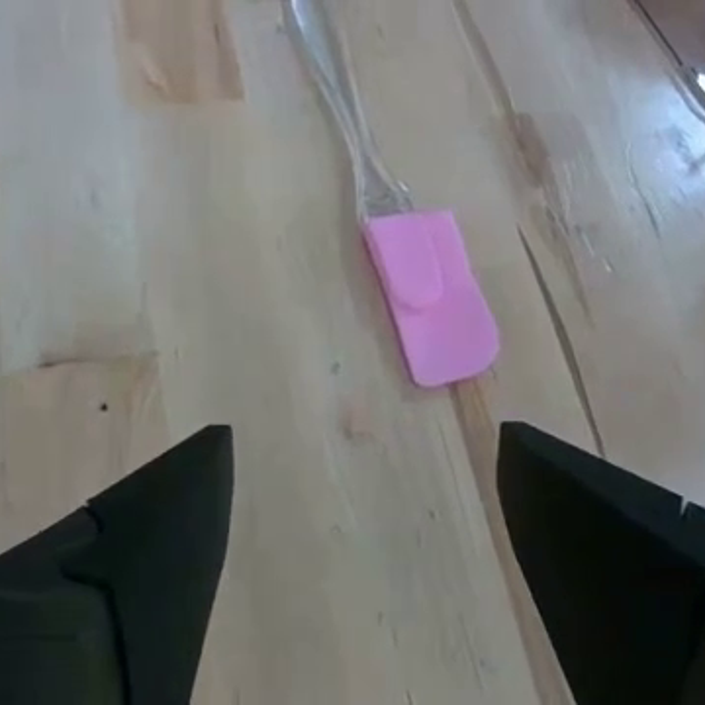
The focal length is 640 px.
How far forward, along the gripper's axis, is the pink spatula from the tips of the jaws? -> 10.3 cm.
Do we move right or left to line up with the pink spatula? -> Right.
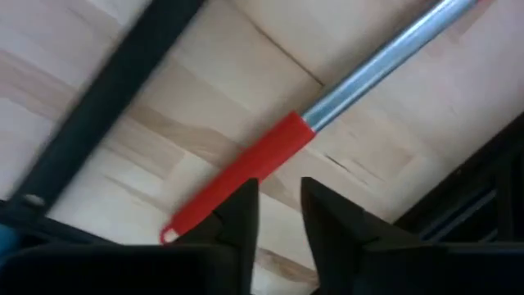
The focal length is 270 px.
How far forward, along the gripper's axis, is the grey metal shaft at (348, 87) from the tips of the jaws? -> 6.0 cm.
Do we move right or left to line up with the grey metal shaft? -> Right.
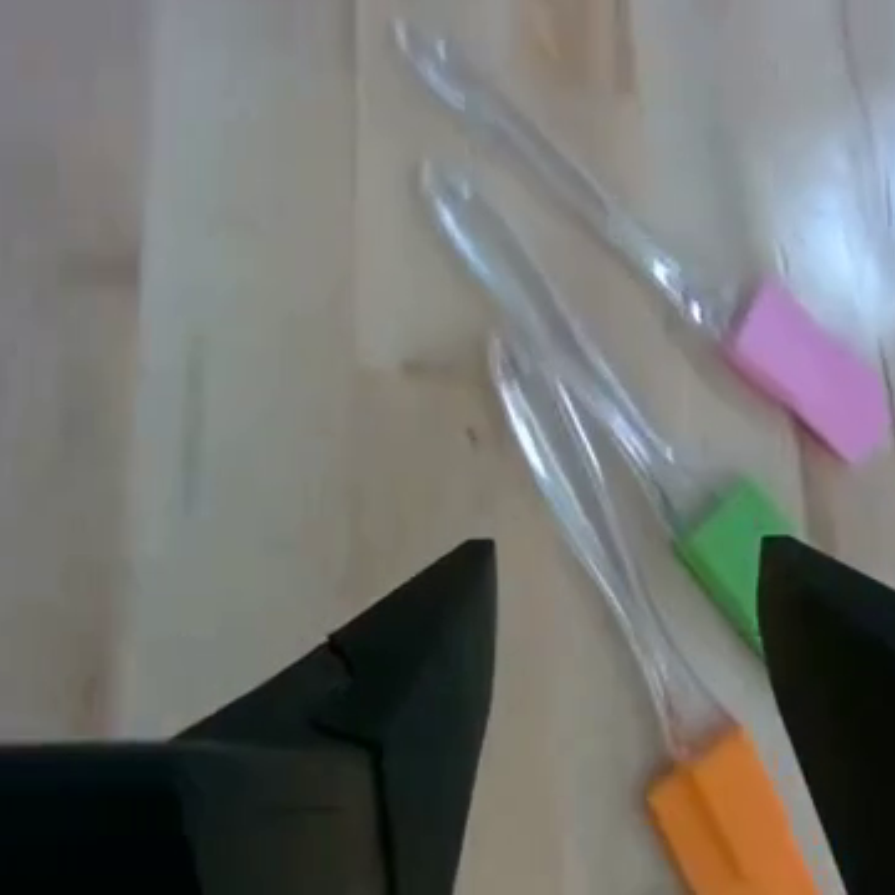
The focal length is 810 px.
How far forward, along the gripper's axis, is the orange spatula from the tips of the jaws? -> 6.0 cm.
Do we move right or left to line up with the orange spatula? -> Right.
